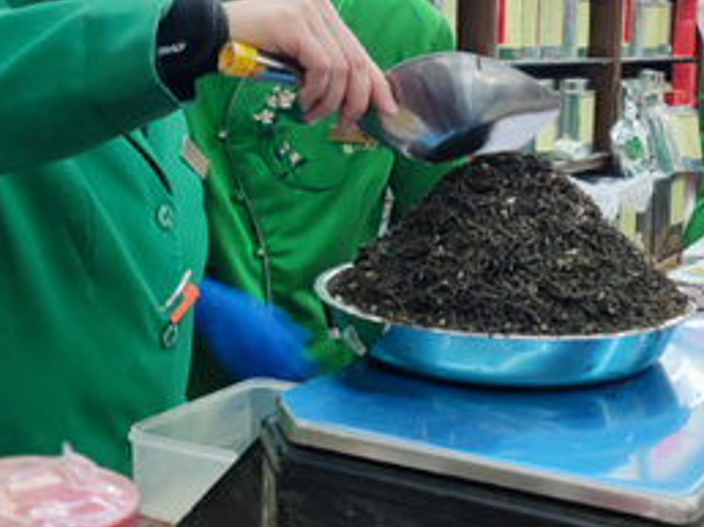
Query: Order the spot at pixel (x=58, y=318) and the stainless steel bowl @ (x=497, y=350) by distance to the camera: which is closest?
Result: The stainless steel bowl @ (x=497, y=350) is closest.
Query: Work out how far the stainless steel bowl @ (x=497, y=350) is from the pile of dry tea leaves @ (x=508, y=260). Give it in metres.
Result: 0.090 m or so.
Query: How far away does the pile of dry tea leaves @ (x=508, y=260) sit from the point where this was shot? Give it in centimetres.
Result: 126.4 cm or so.
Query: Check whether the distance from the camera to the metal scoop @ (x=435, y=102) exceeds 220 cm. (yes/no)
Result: No.
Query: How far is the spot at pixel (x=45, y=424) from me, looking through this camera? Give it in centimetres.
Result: 139.0 cm.
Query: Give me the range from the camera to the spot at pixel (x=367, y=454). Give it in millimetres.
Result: About 1119 mm.
